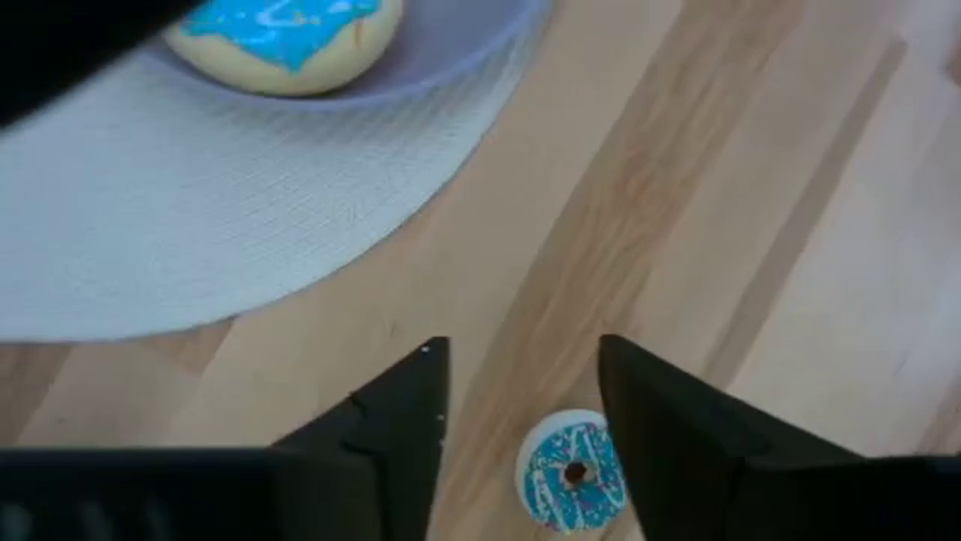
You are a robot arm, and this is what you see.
gripper move toward the small blue-iced donut at 572,474: 2cm to the right, 8cm down, 5cm forward
